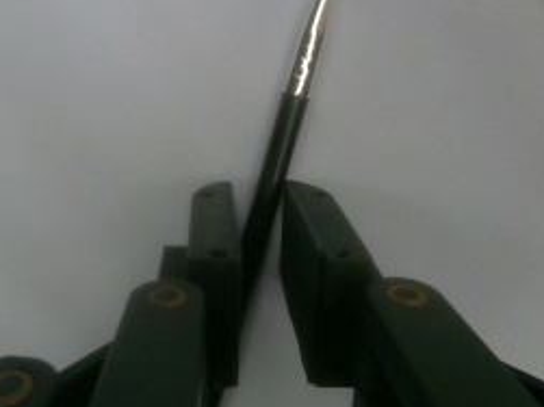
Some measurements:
Q1. Let me know the depth of pixel (183,100). I need it in inches. Just the number.
A1. 4.3

Q2. Find the distance between pixel (324,191) and the camera. I need it in inches. Just the number.
A2. 4.3

Q3. For this image, determine the depth of pixel (337,89). I need it in inches. Just the number.
A3. 4.5

Q4. What depth would a depth sensor at the camera report for the thin black paintbrush seen at (291,124), in inches? Just the number.
A4. 4.4

Q5. Estimate depth: pixel (274,74). I need it in inches. Just the number.
A5. 4.4

Q6. Check whether the distance from the camera to pixel (46,200) exceeds 9.4 inches. (yes/no)
A6. No.

Q7. Pixel (46,200) from the thin black paintbrush seen at (291,124), distance, in inches? Just the number.
A7. 2.4

